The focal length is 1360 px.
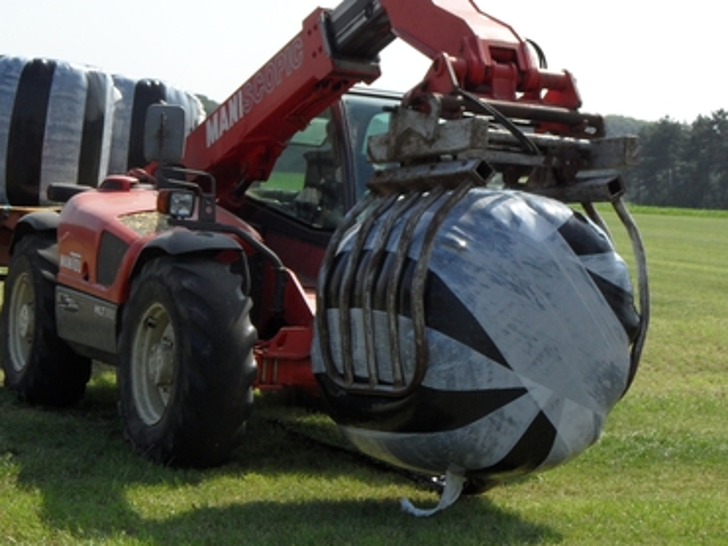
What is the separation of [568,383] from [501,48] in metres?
1.79

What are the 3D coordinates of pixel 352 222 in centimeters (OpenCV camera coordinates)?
(-6, -26, 704)

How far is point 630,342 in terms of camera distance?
6709 mm

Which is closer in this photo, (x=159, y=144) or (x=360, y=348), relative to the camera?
(x=360, y=348)

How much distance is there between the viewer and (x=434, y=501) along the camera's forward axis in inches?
282

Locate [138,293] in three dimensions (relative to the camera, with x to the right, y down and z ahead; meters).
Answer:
(-1.31, 0.12, 7.88)

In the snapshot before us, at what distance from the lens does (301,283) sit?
899 cm

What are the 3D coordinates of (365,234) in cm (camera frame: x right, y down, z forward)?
(1, -19, 676)

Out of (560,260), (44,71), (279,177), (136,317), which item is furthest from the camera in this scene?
(44,71)

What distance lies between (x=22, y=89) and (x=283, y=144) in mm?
4572

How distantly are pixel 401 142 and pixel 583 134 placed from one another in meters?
1.00

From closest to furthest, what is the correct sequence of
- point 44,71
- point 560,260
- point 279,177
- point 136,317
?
point 560,260 < point 136,317 < point 279,177 < point 44,71

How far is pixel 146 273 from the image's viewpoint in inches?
309

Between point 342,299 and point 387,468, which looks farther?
point 387,468

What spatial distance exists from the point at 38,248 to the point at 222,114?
1821 millimetres

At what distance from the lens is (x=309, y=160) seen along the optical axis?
30.9 feet

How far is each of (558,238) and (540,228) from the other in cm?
10

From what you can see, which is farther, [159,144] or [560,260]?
[159,144]

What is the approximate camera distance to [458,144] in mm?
6452

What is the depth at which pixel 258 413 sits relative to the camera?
9.99 metres

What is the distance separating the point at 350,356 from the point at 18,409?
3.64 metres

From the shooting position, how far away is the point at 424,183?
6728 mm

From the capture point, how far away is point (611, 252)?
669cm
